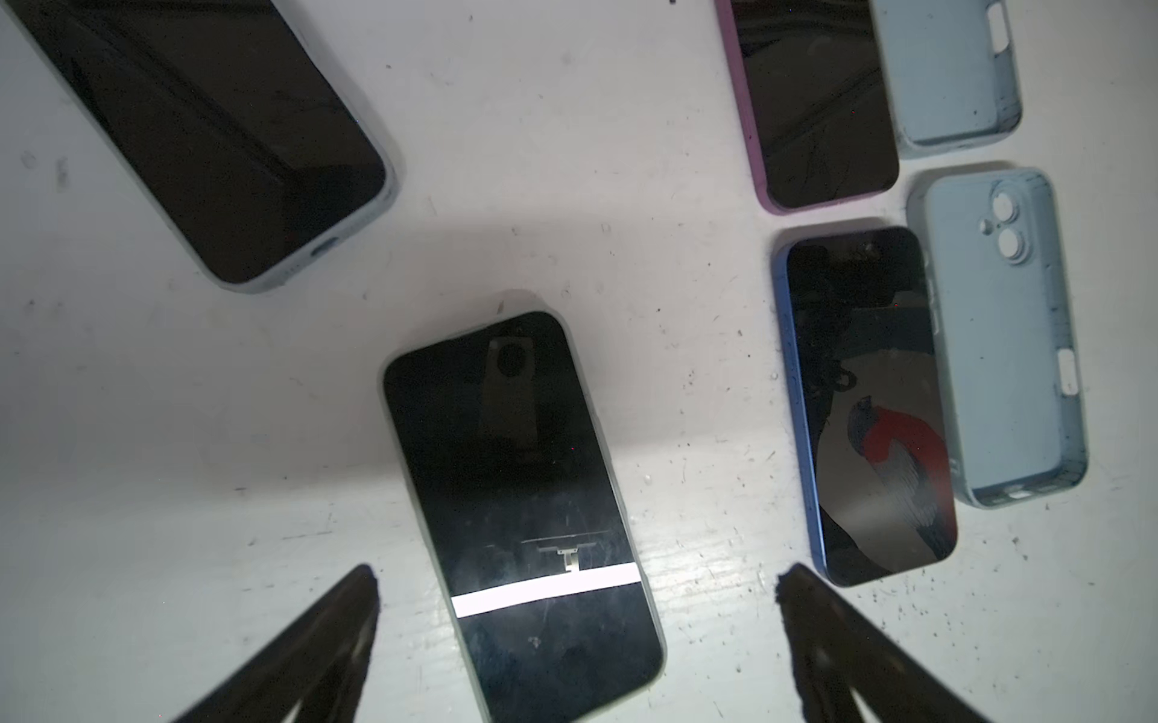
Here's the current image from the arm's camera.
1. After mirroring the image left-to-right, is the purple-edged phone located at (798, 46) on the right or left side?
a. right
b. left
b. left
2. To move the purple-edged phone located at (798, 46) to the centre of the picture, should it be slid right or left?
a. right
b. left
b. left
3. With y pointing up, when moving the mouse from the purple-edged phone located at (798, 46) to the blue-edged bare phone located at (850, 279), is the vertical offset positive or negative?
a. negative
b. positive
a. negative
